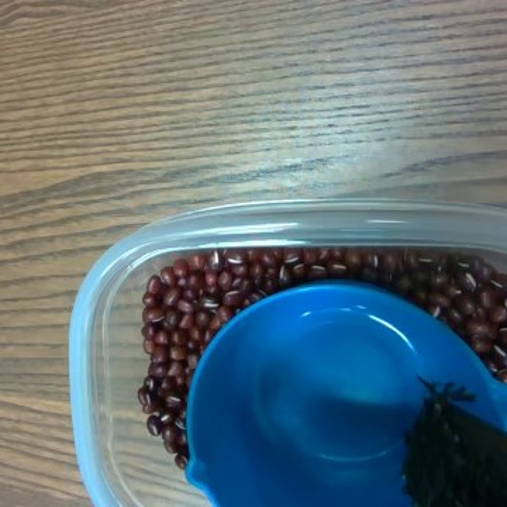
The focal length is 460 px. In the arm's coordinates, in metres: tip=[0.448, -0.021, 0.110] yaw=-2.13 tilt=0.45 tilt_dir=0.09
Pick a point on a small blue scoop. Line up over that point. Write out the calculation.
Small blue scoop: at (306, 393)
Spot straight below the gripper: (238, 353)
Error right in the picture ≈ 0.020 m
Error up in the picture ≈ -0.016 m
Picture right, in the arm's axes = (cos(yaw), sin(yaw)) = (cos(-2.13), sin(-2.13)) = (-0.531, -0.848)
Picture up, in the arm's axes = (-sin(yaw), cos(yaw)) = (0.848, -0.531)
Move = error right × picture right + error up × picture up = 0.020 × (-0.531, -0.848) + (-0.016) × (0.848, -0.531) = (-0.024, -0.008) m
Target = tip + move = (0.448, -0.021) + (-0.024, -0.008) = (0.424, -0.029) m
Length of the move = √((-0.024)² + (-0.008)²) = 0.025 m
Lined up already (within 0.02 m)? 0.025 ≥ 0.02, so no
